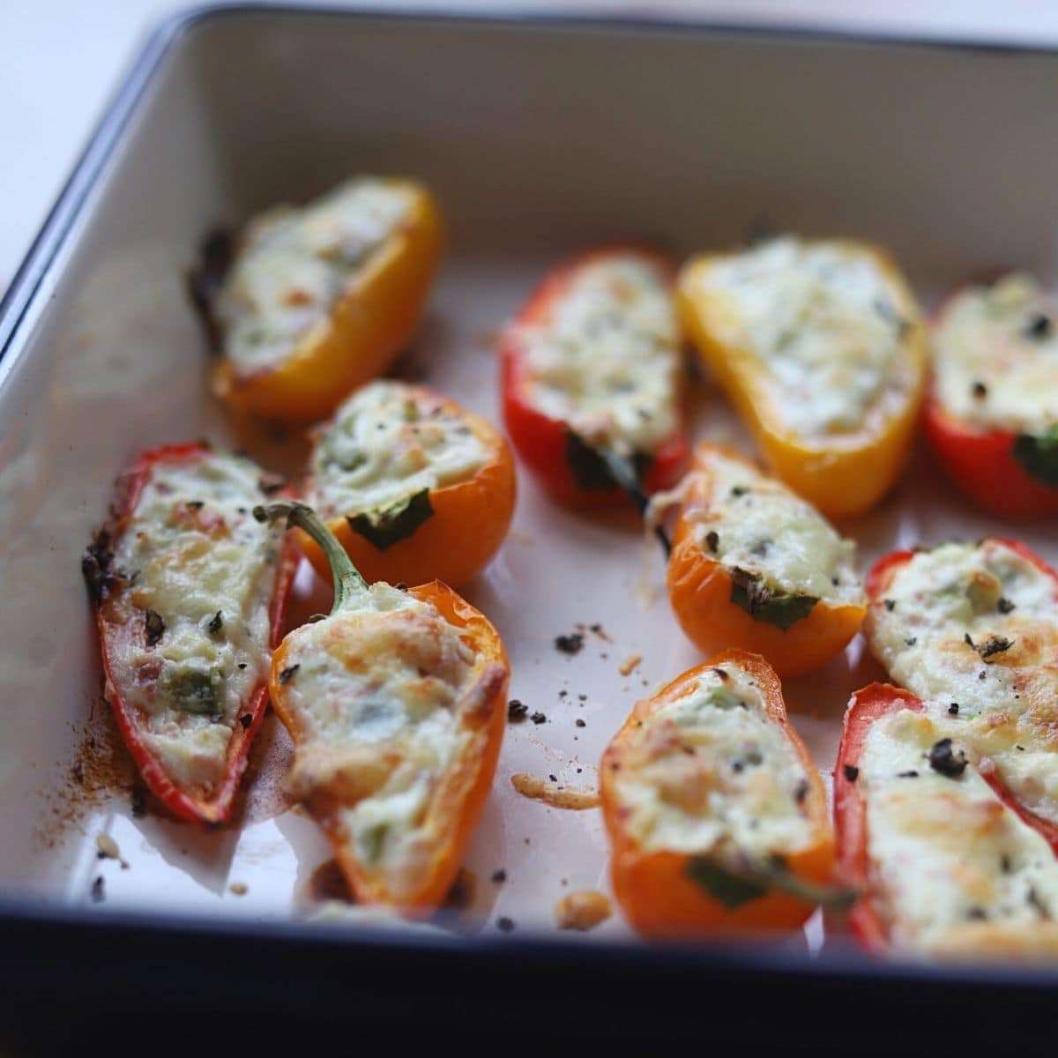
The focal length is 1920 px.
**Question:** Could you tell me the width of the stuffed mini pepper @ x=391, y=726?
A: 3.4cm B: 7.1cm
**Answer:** A: 3.4cm

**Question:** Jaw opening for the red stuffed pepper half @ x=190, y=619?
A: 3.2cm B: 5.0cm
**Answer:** A: 3.2cm

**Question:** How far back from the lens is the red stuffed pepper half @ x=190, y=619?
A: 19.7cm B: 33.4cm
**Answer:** B: 33.4cm

